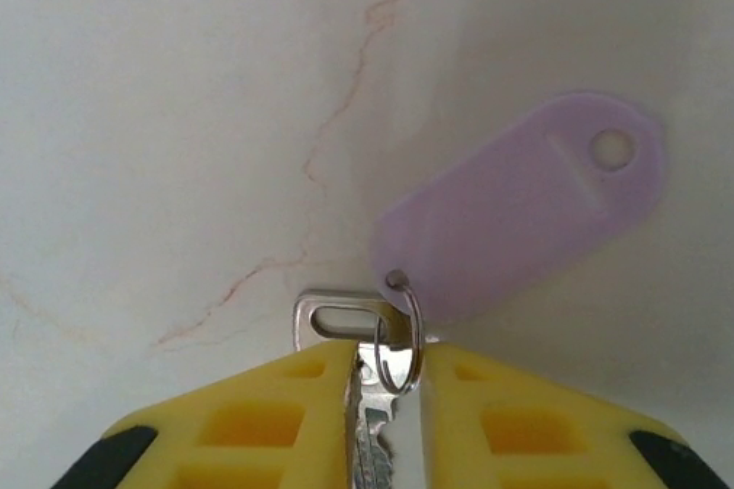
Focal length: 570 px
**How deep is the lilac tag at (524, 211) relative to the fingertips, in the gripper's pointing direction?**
Approx. 0.7 cm

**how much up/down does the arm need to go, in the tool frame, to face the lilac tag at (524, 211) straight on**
2.6 cm up

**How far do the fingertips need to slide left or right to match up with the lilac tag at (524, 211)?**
2.0 cm right

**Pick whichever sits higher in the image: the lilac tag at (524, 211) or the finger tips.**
The lilac tag at (524, 211)

